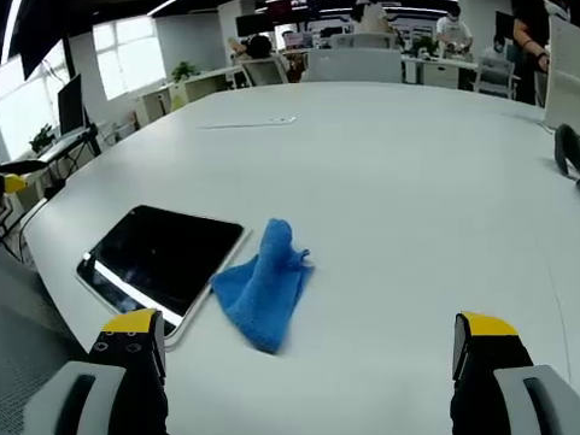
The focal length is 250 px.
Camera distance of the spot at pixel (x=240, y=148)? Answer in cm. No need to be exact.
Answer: 50 cm.
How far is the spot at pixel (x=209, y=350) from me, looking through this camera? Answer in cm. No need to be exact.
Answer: 18 cm.
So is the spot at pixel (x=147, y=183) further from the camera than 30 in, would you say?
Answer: No.
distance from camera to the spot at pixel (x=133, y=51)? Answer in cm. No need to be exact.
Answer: 352 cm.
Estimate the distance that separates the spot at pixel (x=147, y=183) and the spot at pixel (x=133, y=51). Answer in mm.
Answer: 5289 mm.
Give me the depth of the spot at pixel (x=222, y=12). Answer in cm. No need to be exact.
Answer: 409 cm.
